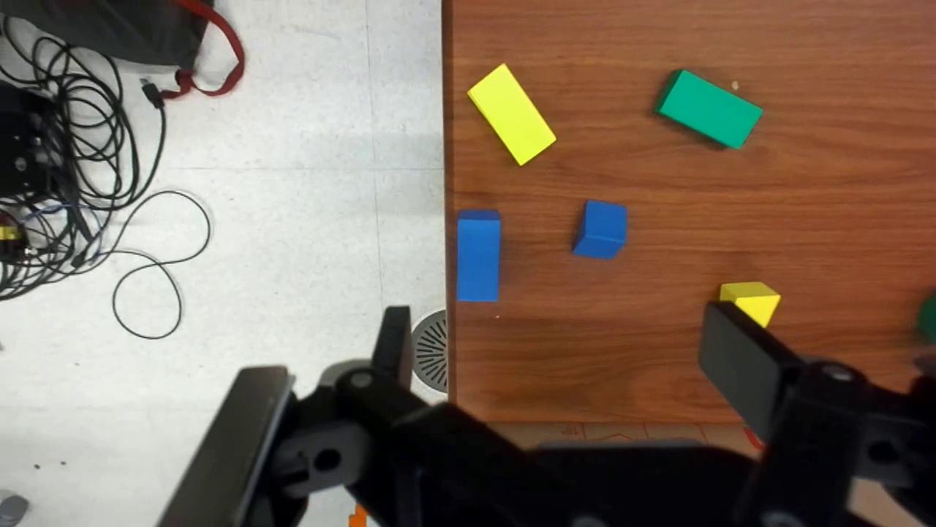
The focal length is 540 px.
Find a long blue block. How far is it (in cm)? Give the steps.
Position in the image: (479, 222)
Edge pixels: (478, 301), (479, 210)
Apparent size = √((479 − 478)² + (301 − 210)²) = 91 px
Actual size ≈ 6.2 cm
Distance = focal length × actual size ÷ apparent size = 540 × 6.2 ÷ 91 = 36.8 cm
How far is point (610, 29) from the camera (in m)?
0.341
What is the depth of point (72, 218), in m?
1.149
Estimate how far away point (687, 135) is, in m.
0.362
